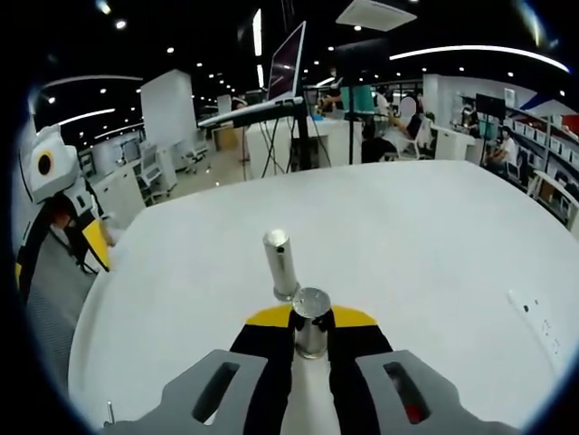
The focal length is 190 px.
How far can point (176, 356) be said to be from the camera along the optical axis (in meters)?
0.106

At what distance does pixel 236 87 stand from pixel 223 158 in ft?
7.318

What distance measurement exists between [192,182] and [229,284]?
11.092 feet

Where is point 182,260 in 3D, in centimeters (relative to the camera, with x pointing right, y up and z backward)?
(-16.0, -5.3, -21.2)

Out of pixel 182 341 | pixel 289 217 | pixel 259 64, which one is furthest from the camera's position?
pixel 259 64

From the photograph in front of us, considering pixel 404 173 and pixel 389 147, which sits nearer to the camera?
pixel 404 173

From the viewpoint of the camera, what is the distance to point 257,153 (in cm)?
101.9

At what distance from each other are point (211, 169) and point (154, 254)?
3760mm

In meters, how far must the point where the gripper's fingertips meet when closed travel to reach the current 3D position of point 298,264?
0.078

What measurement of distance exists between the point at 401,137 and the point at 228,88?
15.801 ft

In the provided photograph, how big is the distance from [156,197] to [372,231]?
333.3 centimetres

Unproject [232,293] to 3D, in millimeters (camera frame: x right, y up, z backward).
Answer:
(-71, -72, -171)

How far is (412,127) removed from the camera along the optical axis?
1.770 m

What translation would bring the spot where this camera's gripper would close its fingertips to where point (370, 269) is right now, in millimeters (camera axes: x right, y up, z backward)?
(65, 11, -60)

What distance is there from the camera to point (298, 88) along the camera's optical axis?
0.398 metres

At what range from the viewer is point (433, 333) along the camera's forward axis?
112mm

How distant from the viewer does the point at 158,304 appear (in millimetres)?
150

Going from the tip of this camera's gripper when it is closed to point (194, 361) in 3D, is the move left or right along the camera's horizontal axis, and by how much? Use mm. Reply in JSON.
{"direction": "left", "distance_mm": 93}

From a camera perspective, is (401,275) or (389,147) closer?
(401,275)

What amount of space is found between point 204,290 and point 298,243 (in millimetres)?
124

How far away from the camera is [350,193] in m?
0.337

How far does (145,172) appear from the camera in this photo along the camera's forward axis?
1969 mm

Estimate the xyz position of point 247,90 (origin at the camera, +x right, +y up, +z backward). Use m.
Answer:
(-1.548, 3.603, -4.220)

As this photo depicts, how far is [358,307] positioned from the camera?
150 millimetres

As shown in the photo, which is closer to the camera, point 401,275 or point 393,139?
point 401,275

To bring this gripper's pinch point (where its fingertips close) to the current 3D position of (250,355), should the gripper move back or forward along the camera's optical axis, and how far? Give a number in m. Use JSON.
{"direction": "back", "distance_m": 0.070}

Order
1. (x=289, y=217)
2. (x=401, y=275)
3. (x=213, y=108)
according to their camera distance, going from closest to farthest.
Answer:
1. (x=401, y=275)
2. (x=289, y=217)
3. (x=213, y=108)
